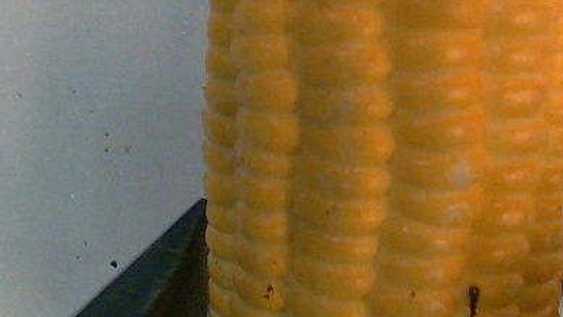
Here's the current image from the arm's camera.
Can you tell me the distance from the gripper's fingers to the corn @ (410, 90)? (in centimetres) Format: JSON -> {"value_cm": 5.0}
